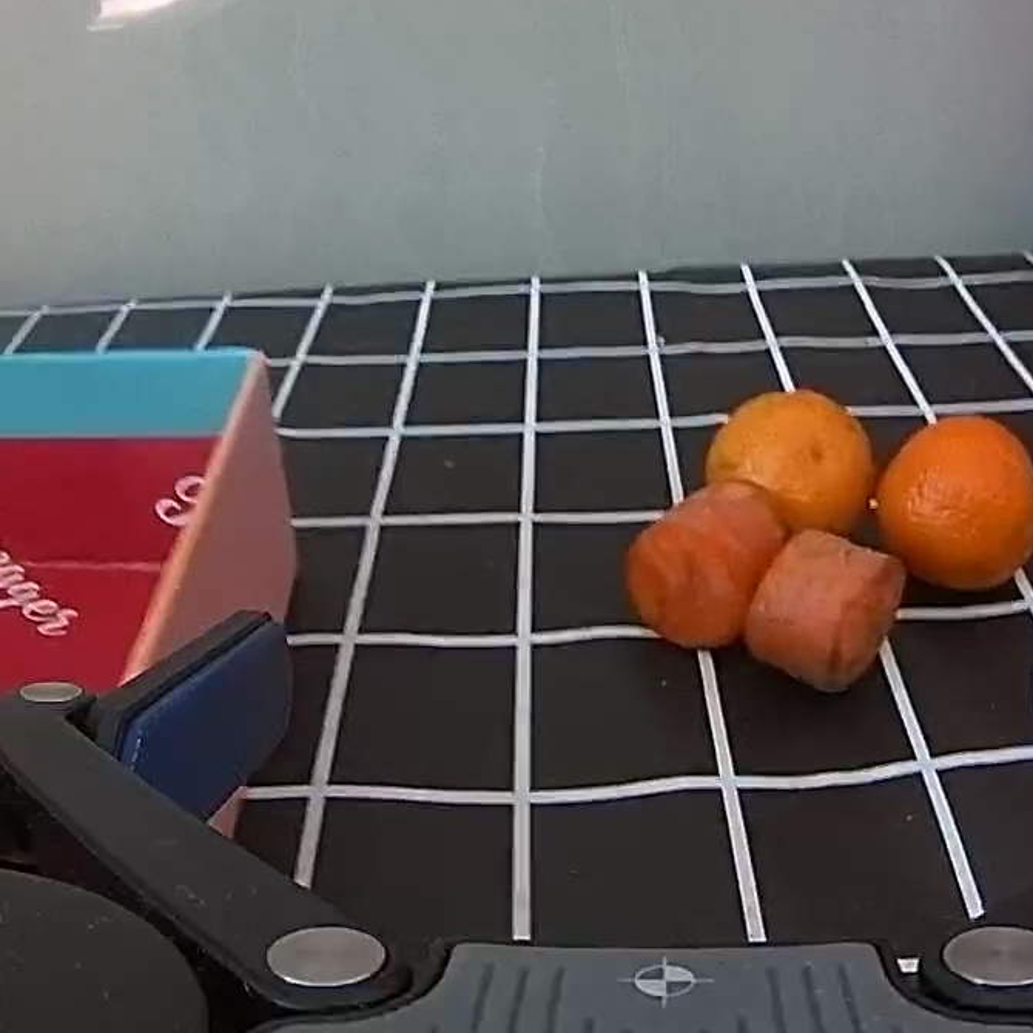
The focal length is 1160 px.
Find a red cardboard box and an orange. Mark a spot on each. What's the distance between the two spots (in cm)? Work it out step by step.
Red cardboard box: at (28, 517), depth: about 24.8 cm
Orange: at (961, 495), depth: about 24.1 cm
Offset in the image plane: about 21.8 cm
Depth offset = 24.8 - 24.1 = 0.7 cm
Straight-line distance = sqrt(offset in the image plane^2 + depth offset^2) = sqrt(21.8^2 + 0.7^2) = 21.8 cm
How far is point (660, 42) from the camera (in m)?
0.43
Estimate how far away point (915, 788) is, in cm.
20.2
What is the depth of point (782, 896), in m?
0.18
